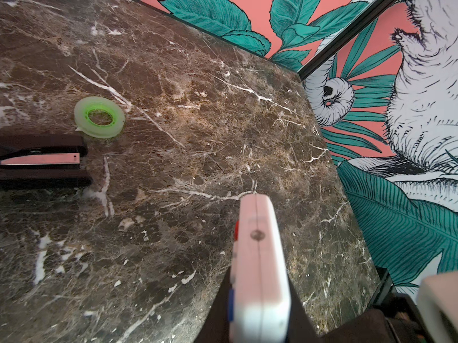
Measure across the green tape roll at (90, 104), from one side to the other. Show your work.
Real size ≈ 5.1 cm
Edges: (93, 136), (104, 98)
Apparent size = √((104 − 93)² + (136 − 98)²) = 40 px
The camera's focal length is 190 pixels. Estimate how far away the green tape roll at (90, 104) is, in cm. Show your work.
Distance from the camera = focal length × real size ÷ apparent size = 190 × 5.1 ÷ 40 = 24.2 cm
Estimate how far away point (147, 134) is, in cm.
28.8
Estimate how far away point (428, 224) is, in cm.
55.4
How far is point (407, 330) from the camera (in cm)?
11.9
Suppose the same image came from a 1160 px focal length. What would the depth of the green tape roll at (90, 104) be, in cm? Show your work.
Distance from the camera = focal length × real size ÷ apparent size = 1160 × 5.1 ÷ 40 = 147.9 cm
